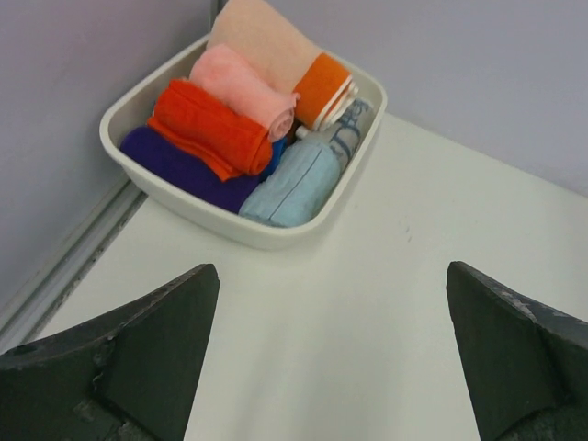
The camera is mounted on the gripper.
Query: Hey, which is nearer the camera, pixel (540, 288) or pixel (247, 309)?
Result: Pixel (247, 309).
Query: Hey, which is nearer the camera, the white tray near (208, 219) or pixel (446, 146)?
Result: The white tray near (208, 219).
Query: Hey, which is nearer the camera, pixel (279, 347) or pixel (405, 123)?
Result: Pixel (279, 347).
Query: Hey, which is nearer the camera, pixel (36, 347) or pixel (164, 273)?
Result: Pixel (36, 347).
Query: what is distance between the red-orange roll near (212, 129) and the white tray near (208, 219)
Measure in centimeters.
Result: 9.9 cm.
